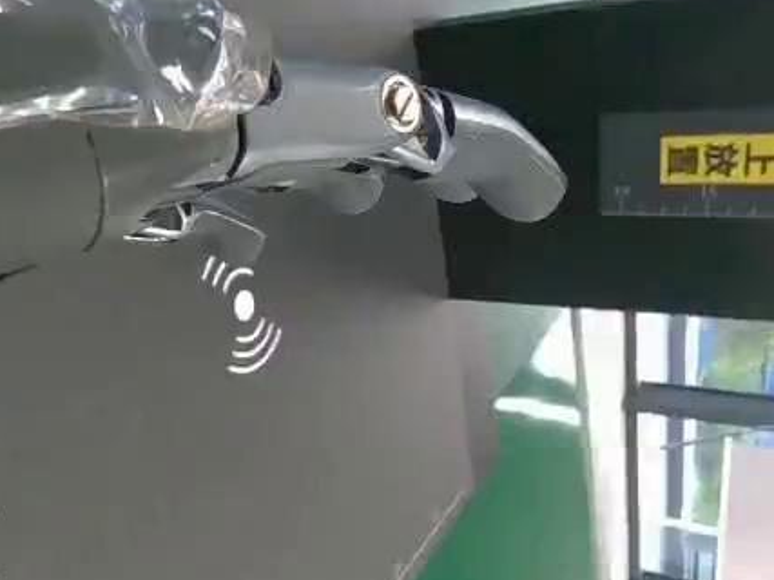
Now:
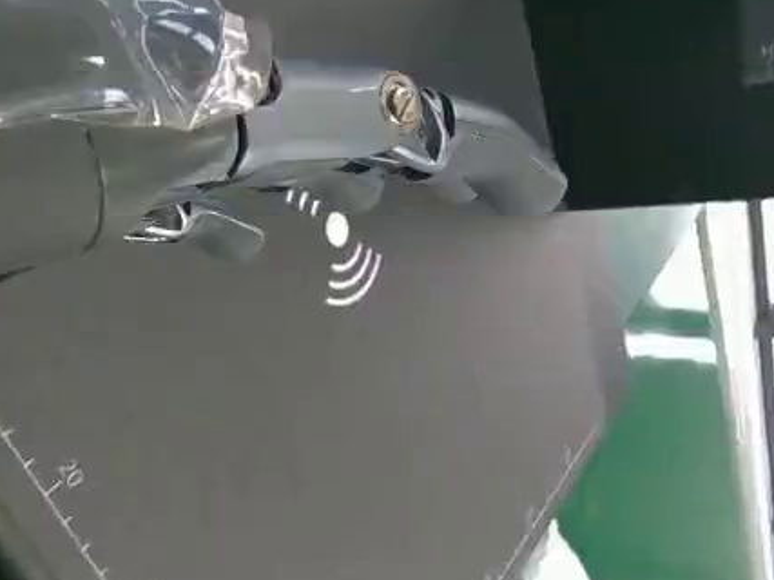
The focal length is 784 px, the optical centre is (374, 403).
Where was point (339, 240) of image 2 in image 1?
[245, 315]
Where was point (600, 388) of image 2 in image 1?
[471, 457]
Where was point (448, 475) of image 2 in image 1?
[326, 529]
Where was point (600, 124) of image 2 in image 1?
[484, 229]
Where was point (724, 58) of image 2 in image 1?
[586, 191]
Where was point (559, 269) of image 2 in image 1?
[440, 348]
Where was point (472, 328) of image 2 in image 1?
[358, 398]
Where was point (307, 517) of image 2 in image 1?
[194, 561]
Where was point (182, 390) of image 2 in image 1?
[92, 441]
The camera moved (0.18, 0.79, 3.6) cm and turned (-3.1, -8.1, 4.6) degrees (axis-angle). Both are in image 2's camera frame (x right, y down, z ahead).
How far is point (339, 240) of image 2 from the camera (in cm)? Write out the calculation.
Match in image 1: (245, 315)
Lens distortion: small
Corrected for the turn = (245, 315) rotated by (3.1, 8.1, -4.6) degrees = (348, 279)
Disparity in y = 279 - 240 = 39 px
Pixels from centre = 279 - 403 = -124 px
Depth = (focal length * move down - pixels from centre * move ahead) / disparity = (784 * 0.79 - (-124) * 3.6) / 39 = (619.36 - (-446.4)) / 39 = 1065.76 / 39 = 27.3 cm
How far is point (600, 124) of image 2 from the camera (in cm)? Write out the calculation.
Match in image 1: (484, 229)
Lens distortion: small
Corrected for the turn = (484, 229) rotated by (3.1, 8.1, -4.6) degrees = (585, 165)
Disparity in y = 165 - 124 = 41 px
Pixels from centre = 165 - 403 = -238 px
Depth = (focal length * move down - pixels from centre * move ahead) / disparity = (784 * 0.79 - (-238) * 3.6) / 41 = (619.36 - (-856.8)) / 41 = 1476.16 / 41 = 36.0 cm
